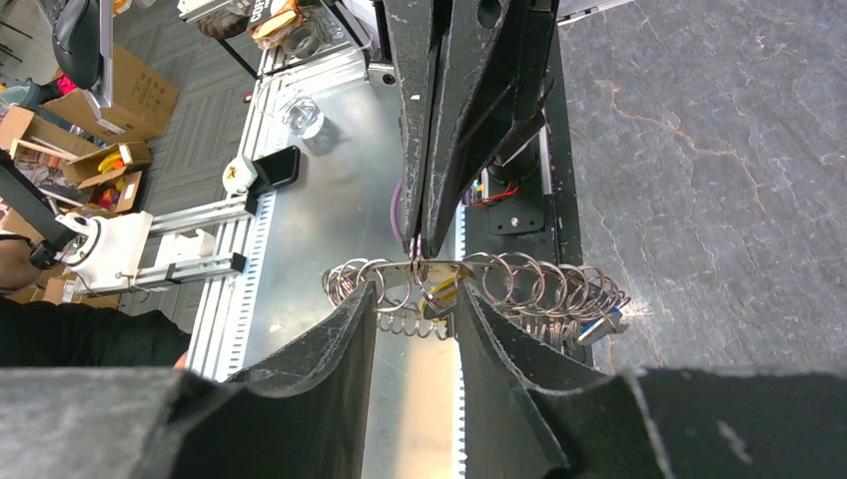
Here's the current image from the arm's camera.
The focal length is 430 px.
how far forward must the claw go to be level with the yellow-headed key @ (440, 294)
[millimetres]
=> 8 mm.
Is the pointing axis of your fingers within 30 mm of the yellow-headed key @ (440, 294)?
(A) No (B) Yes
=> (B) Yes
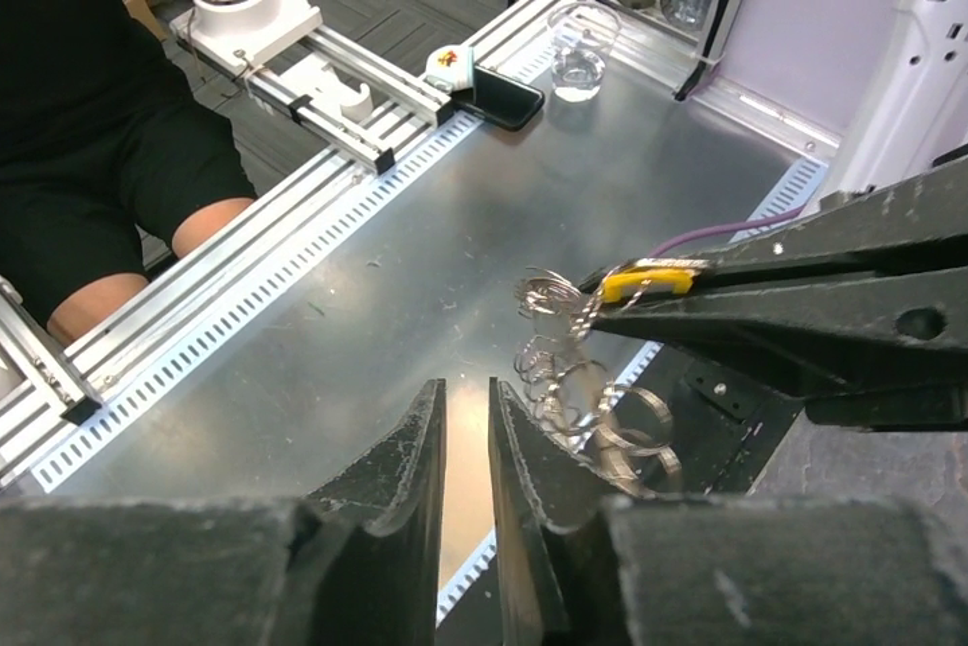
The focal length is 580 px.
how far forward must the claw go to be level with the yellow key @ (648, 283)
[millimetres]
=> 20 mm.
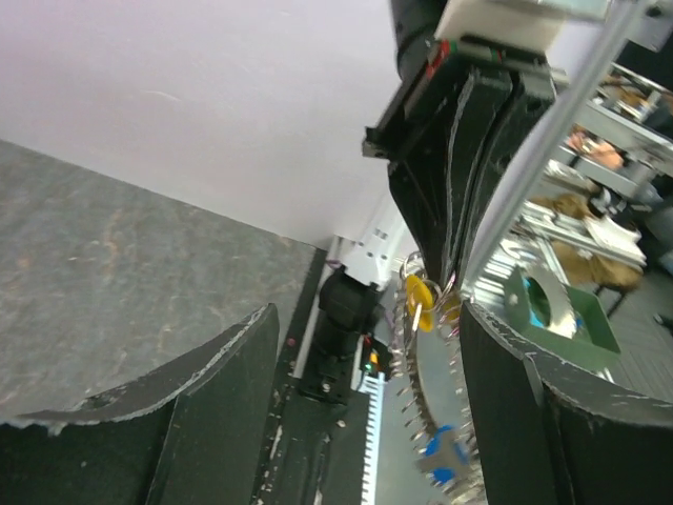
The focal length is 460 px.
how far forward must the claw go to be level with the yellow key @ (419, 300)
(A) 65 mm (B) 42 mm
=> (A) 65 mm
